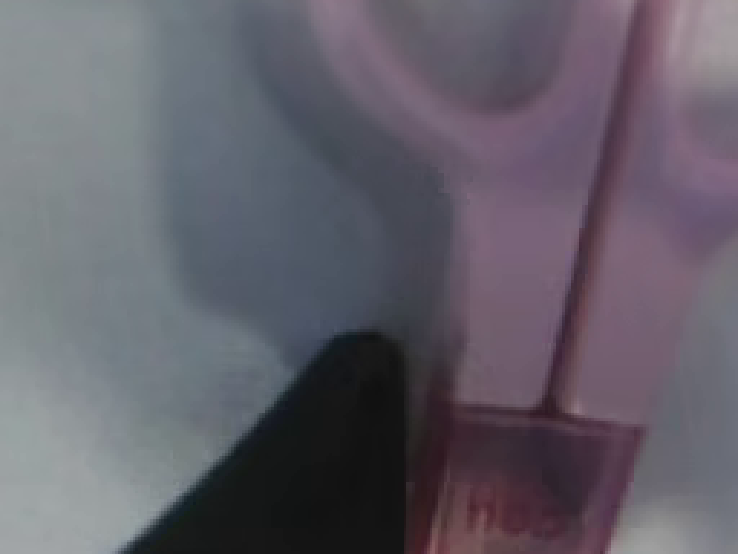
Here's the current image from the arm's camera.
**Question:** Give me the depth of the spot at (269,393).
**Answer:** I'd estimate 4.9 in.

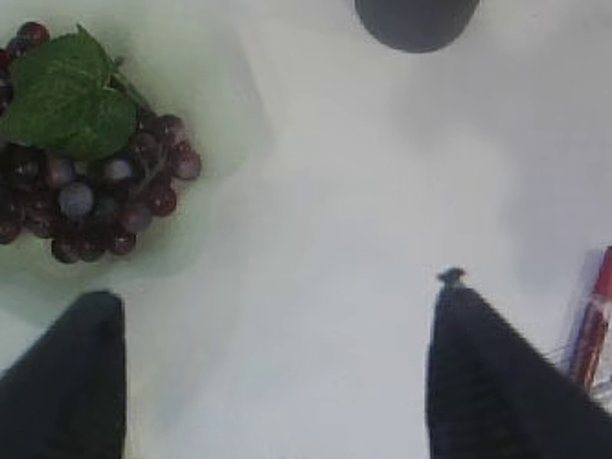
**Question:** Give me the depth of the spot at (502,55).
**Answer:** I'd estimate 23.3 in.

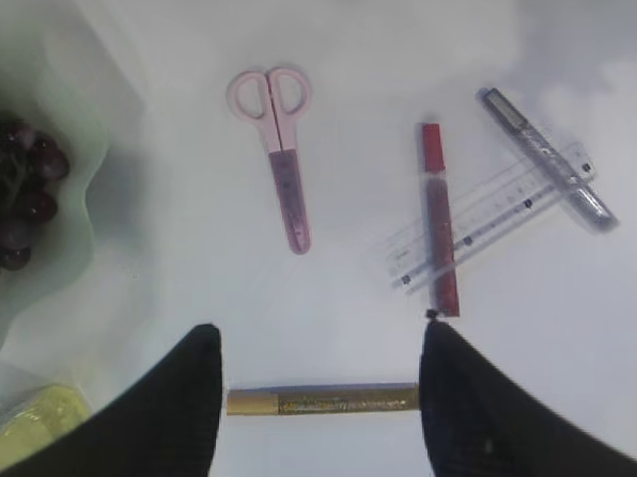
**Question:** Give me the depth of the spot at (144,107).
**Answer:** I'd estimate 13.1 in.

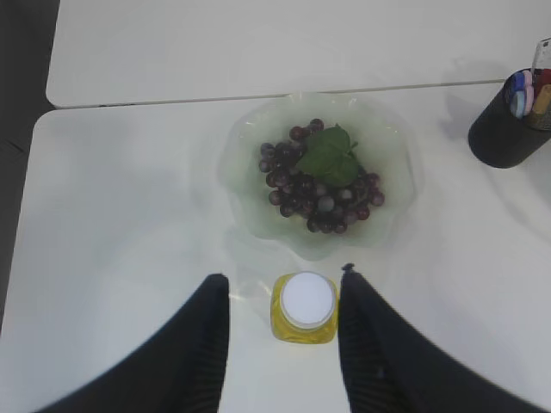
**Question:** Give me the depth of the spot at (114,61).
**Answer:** I'd estimate 25.5 in.

